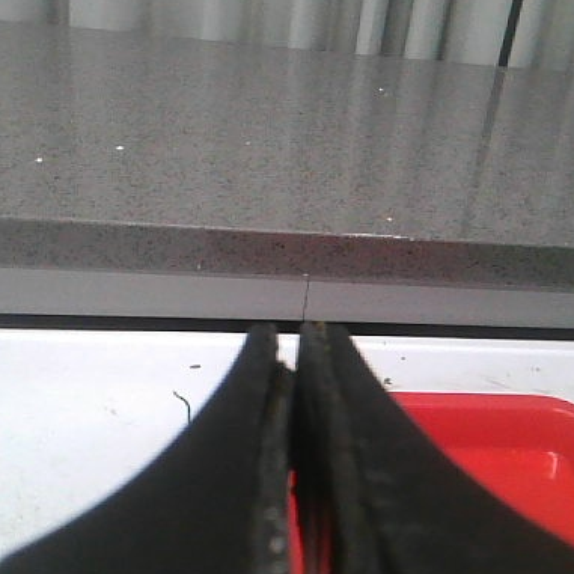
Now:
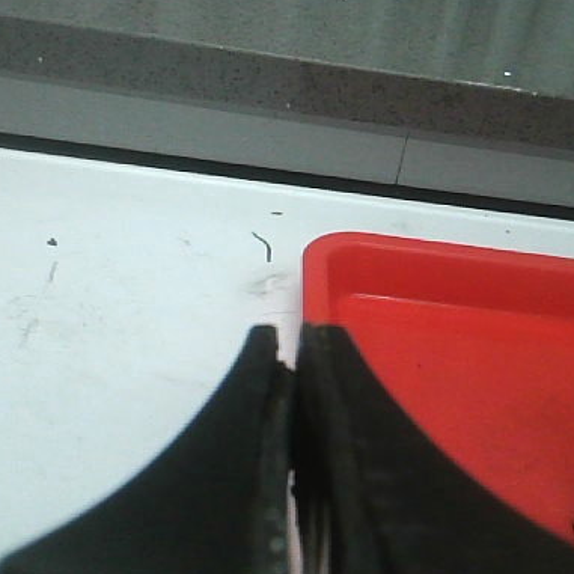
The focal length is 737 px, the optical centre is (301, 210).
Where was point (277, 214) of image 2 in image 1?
[195, 367]
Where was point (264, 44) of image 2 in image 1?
[172, 214]
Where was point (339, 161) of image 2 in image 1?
[250, 307]
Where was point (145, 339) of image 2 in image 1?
hidden
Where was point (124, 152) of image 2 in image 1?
[50, 318]
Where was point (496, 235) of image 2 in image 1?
[393, 364]
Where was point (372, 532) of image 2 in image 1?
on the gripper
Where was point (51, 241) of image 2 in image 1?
out of view
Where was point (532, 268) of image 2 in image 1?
[418, 408]
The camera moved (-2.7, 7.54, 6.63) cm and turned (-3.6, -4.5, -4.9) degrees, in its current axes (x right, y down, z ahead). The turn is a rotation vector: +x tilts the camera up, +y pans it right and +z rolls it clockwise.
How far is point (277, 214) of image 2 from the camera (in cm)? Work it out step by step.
In image 1: (195, 367)
Lens distortion: small
Without the rotation = (195, 367) rotated by (3.6, 4.5, 4.9) degrees = (244, 311)
Disparity in y = 311 - 214 = 97 px
Pixels from centre = 311 - 210 = 101 px
Depth = (focal length * move down - pixels from centre * move ahead) / disparity = (737 * 7.54 - 101 * 6.63) / 97 = (5556.98 - 669.63) / 97 = 4887.35 / 97 = 50.4 cm
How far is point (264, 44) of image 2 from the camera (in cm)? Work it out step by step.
In image 1: (172, 214)
Lens distortion: small
Without the rotation = (172, 214) rotated by (3.6, 4.5, 4.9) degrees = (233, 159)
Disparity in y = 159 - 44 = 115 px
Pixels from centre = 159 - 210 = -51 px
Depth = (focal length * move down - pixels from centre * move ahead) / disparity = (737 * 7.54 - (-51) * 6.63) / 115 = (5556.98 - (-338.13)) / 115 = 5895.11 / 115 = 51.3 cm
